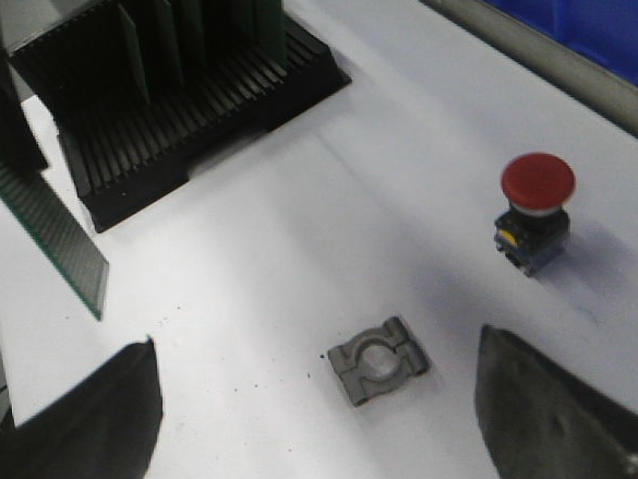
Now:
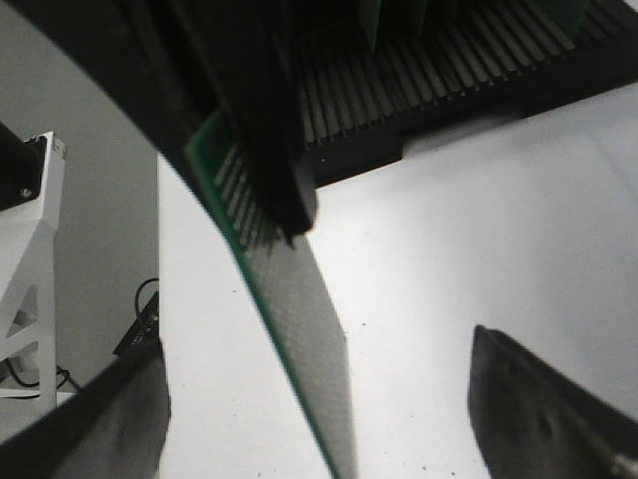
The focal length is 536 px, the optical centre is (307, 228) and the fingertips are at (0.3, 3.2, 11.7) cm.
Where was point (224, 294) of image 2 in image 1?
[58, 321]
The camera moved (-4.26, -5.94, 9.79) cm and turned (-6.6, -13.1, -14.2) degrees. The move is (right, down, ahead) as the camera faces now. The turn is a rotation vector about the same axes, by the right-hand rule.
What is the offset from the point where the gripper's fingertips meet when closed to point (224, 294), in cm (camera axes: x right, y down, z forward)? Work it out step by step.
Match in image 1: (58, 321)
Lens distortion: small
With the camera's turn undone = (58, 321) rotated by (6.6, 13.1, 14.2) degrees = (189, 210)
Shift in y = 210 - 294 = -84 px
Pixels from centre = 210 - 228 = -18 px
Depth = (focal length * move down - pixels from centre * move ahead) / shift = (536 * (-5.94) - (-18) * 9.79) / (-84) = (-3183.84 - (-176.22)) / (-84) = -3007.62 / (-84) = 35.8 cm
Right of the camera = (x - centre x) * depth / focal length = (224 - 307) * 35.8 / 536 = -5.5 cm
Down from the camera = (y - centre y) * depth / focal length = (294 - 228) * 35.8 / 536 = 4.4 cm
From the fingertips = (right, down, depth) - fingertips = (-5.5, 4.4, 35.8) - (0.3, 3.2, 11.7) = (-5.8, 1.2, 24.1) cm
Between the fingers? no
